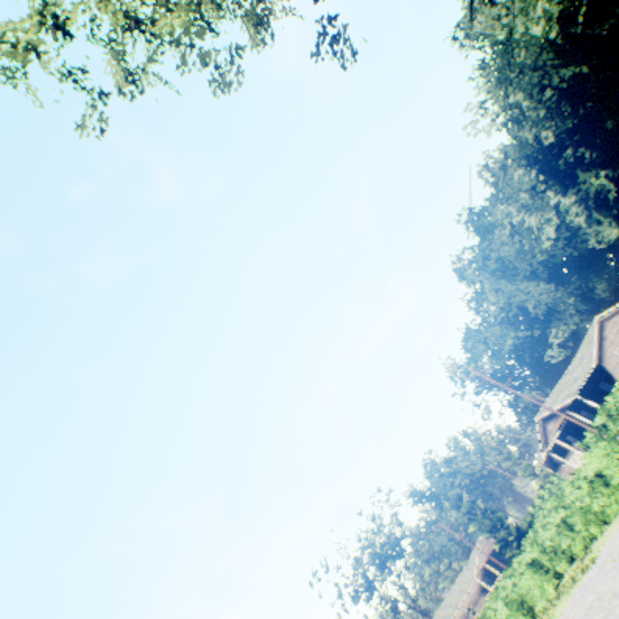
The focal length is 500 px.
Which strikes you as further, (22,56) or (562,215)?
(562,215)

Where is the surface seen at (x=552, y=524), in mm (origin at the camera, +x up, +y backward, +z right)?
(-9953, -21362, 11145)

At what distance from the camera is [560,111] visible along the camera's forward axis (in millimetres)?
52679

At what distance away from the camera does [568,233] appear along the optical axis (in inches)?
3092

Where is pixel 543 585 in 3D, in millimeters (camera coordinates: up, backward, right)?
(-13701, -22599, 11559)

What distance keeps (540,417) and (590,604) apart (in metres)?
41.5

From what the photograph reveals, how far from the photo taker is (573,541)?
21170 mm

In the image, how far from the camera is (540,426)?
50.1 m

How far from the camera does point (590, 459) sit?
17830 mm

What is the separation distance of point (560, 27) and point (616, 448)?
43.2 meters

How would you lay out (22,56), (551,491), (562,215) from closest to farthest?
1. (22,56)
2. (551,491)
3. (562,215)

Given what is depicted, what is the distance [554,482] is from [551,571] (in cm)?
5605

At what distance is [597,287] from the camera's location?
79.0 meters

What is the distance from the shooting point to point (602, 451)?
1764 cm

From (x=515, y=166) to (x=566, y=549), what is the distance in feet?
161

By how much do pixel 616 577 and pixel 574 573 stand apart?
8818 mm

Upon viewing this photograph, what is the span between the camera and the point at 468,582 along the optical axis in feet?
219

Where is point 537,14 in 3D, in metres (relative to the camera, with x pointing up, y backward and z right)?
(25.97, -49.46, 20.78)

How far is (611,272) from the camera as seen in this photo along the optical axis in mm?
76836

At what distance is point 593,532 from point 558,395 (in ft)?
103

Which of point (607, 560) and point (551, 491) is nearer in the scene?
point (607, 560)

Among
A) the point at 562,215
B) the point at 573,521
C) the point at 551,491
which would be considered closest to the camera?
the point at 573,521

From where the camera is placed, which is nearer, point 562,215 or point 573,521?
point 573,521
